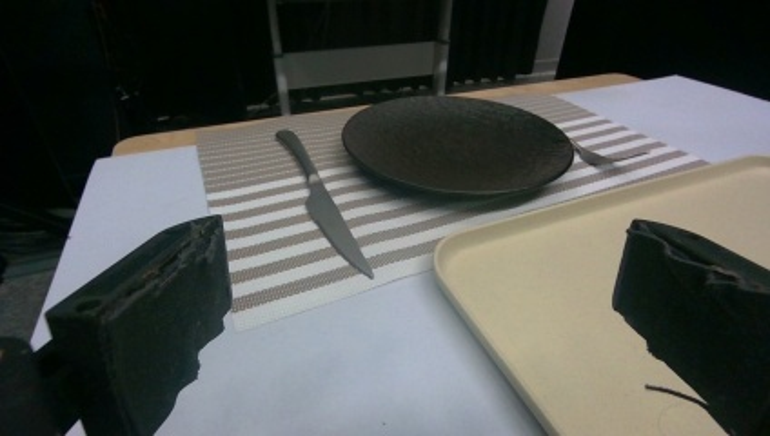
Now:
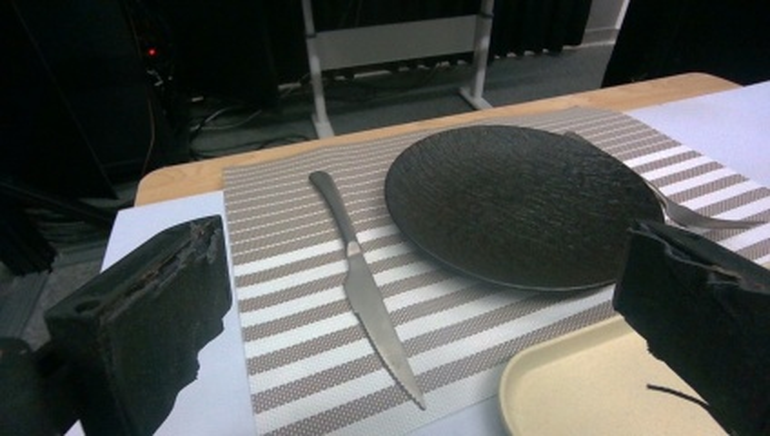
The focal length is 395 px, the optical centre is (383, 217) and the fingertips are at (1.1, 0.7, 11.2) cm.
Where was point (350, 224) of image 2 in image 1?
[312, 165]
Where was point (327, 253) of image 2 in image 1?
[292, 184]
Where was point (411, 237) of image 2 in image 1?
[366, 164]
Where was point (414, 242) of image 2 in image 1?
[369, 168]
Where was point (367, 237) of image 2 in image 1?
[327, 173]
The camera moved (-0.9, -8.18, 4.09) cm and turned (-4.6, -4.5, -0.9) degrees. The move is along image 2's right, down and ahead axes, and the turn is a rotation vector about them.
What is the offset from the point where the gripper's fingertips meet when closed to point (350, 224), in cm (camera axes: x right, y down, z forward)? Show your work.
Same point in image 1: (312, 165)
Lens distortion: small
Corrected for the turn = (312, 165) rotated by (4.6, 4.5, 0.9) degrees = (344, 132)
Parallax in y = 132 − 224 = -92 px
Pixels from centre = 132 − 217 = -85 px
Depth = (focal length × move down − pixels from centre × move ahead) ÷ parallax = (395 × (-8.18) − (-85) × 4.09) ÷ (-92) = (-3231.1 − (-347.65)) ÷ (-92) = -2883.45 ÷ (-92) = 31.3 cm
Right of the camera = (x − centre x) × depth ÷ focal length = (350 − 383) × 31.3 ÷ 395 = -2.6 cm
Down from the camera = (y − centre y) × depth ÷ focal length = (224 − 217) × 31.3 ÷ 395 = 0.6 cm
From the fingertips = (right, down, depth) − fingertips = (-2.6, 0.6, 31.3) − (1.1, 0.7, 11.2) = (-3.7, -0.1, 20.1) cm
Between the fingers? no
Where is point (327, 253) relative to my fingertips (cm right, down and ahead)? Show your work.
Same point in image 1: (292, 184)
Lens distortion: small
Corrected for the turn = (292, 184) rotated by (4.6, 4.5, 0.9) degrees = (324, 151)
Parallax in y = 151 − 253 = -102 px
Pixels from centre = 151 − 217 = -66 px
Depth = (focal length × move down − pixels from centre × move ahead) ÷ parallax = (395 × (-8.18) − (-66) × 4.09) ÷ (-102) = (-3231.1 − (-269.94)) ÷ (-102) = -2961.16 ÷ (-102) = 29.0 cm
Right of the camera = (x − centre x) × depth ÷ focal length = (327 − 383) × 29.0 ÷ 395 = -4.1 cm
Down from the camera = (y − centre y) × depth ÷ focal length = (253 − 217) × 29.0 ÷ 395 = 2.6 cm
From the fingertips = (right, down, depth) − fingertips = (-4.1, 2.6, 29.0) − (1.1, 0.7, 11.2) = (-5.2, 1.9, 17.8) cm
Between the fingers? no
